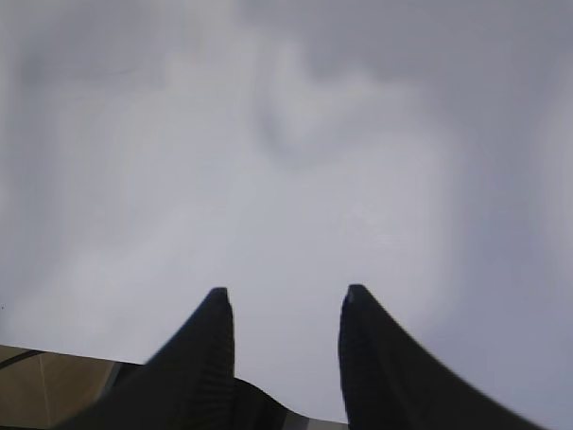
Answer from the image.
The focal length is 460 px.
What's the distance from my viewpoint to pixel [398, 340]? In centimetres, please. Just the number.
9.0

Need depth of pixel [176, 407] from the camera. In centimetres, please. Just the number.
6.9

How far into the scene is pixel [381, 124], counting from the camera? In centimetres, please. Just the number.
26.9

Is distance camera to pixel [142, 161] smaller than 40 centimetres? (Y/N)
Y

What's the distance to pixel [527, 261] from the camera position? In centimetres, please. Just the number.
27.5

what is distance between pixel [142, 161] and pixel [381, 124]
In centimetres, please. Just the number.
15.6

